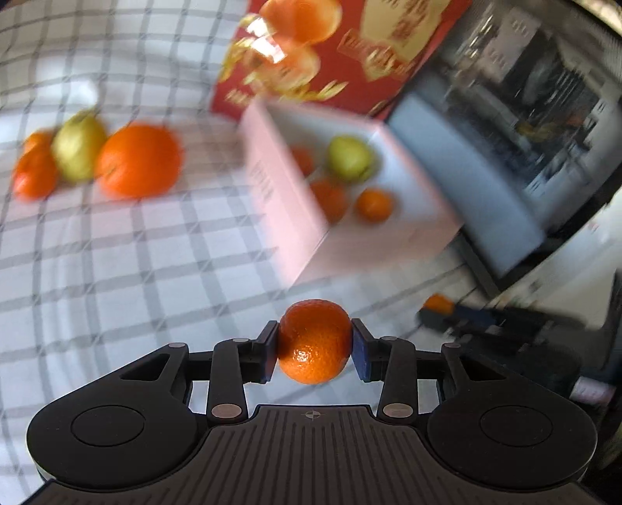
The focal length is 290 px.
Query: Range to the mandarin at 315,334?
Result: 12.7 cm
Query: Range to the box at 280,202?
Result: 23.8 cm
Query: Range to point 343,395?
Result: 19.8 cm
